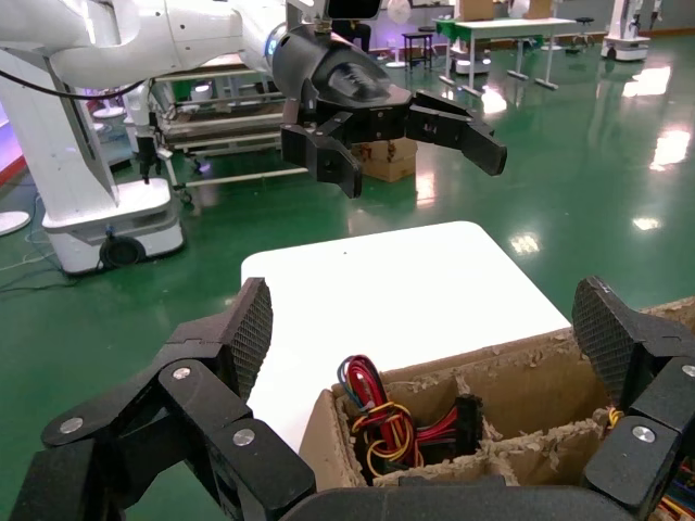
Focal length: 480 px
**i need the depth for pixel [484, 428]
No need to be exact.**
35 cm from the camera.

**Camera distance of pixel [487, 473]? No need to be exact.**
Pixel [487, 473] sits about 33 cm away.

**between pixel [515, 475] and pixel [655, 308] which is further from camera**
Pixel [655, 308], it's more distant.

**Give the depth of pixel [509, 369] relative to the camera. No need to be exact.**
41 cm.

